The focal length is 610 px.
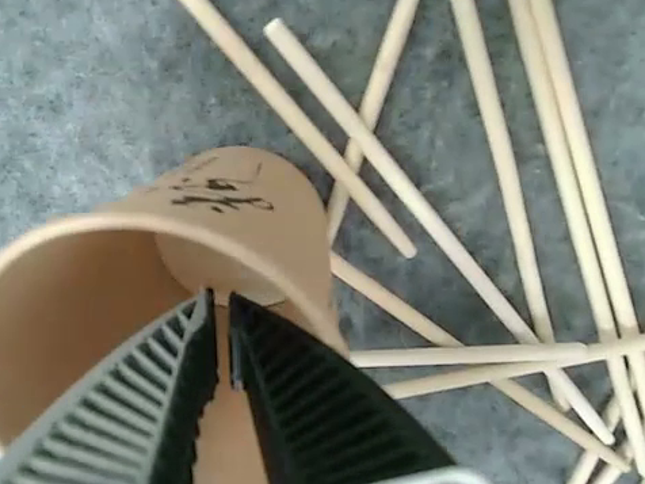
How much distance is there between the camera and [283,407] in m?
0.100

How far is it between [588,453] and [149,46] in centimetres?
21.4

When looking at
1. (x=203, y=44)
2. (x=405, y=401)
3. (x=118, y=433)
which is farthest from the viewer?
(x=405, y=401)

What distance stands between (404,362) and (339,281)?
0.121ft

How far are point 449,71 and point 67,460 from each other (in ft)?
0.485

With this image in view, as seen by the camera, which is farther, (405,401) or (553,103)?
(405,401)

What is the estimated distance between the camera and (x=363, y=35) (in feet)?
0.585

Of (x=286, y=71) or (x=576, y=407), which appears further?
(x=576, y=407)

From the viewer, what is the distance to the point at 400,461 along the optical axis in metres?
0.089

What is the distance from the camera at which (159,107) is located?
0.181 meters

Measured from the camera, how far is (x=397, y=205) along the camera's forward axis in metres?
0.199

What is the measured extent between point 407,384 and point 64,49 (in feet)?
0.516

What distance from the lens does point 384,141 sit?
7.52 inches

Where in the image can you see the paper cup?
(80, 303)

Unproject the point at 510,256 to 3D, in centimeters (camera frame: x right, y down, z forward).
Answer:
(6.2, 0.5, 20.8)

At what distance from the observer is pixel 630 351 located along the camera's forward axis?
0.716 ft

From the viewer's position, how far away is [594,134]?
0.195m

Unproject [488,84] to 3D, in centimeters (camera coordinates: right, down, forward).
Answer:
(4.9, -4.7, 18.5)
